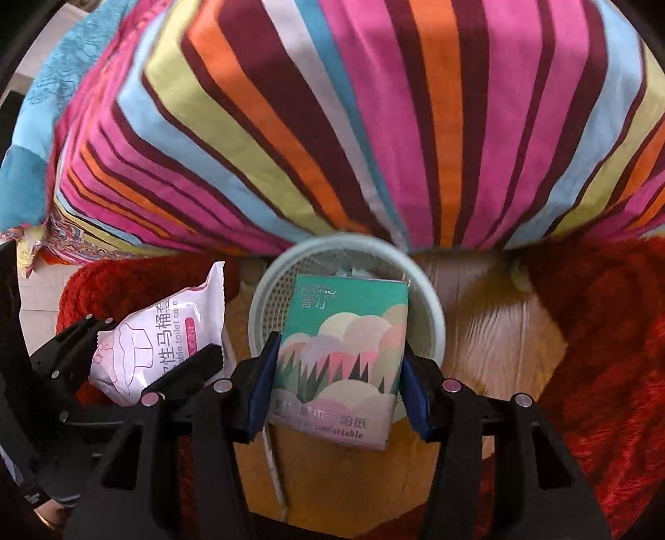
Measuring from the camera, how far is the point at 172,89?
83 mm

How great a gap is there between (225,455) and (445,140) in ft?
0.495

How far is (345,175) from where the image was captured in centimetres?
14.8

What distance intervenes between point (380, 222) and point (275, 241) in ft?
0.408

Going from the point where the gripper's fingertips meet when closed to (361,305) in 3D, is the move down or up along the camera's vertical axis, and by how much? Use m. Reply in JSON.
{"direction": "up", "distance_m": 0.023}

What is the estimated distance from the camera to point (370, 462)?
1.554 feet

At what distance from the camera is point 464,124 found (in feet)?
0.307

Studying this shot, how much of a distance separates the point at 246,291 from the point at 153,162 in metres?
0.474

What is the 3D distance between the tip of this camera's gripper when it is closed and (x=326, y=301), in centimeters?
2.9

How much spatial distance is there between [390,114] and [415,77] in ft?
0.077

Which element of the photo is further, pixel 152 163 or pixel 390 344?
pixel 152 163

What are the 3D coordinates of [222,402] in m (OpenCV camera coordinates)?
(-0.036, 0.041, 0.068)

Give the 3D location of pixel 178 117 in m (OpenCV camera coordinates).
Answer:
(-0.085, -0.084, 0.098)

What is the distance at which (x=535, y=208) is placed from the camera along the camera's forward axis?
0.145 meters

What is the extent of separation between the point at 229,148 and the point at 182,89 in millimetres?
48

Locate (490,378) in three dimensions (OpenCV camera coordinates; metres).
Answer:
(0.315, 0.214, 0.425)

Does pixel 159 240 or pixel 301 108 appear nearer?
pixel 301 108

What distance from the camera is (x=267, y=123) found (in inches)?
4.25

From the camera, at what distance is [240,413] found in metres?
0.068

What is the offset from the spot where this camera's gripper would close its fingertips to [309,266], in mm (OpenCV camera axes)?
(-36, -47, 201)

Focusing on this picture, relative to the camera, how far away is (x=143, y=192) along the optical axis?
0.532ft

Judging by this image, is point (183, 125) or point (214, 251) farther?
point (214, 251)

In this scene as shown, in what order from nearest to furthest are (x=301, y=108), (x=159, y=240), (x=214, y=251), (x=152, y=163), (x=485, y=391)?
(x=301, y=108), (x=152, y=163), (x=159, y=240), (x=214, y=251), (x=485, y=391)

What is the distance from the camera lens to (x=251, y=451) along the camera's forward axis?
56.9 centimetres

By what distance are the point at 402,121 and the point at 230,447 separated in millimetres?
139

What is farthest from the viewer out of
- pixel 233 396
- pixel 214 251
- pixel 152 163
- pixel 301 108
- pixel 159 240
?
pixel 214 251

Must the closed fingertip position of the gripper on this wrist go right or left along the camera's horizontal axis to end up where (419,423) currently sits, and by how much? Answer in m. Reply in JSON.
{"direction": "right", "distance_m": 0.027}
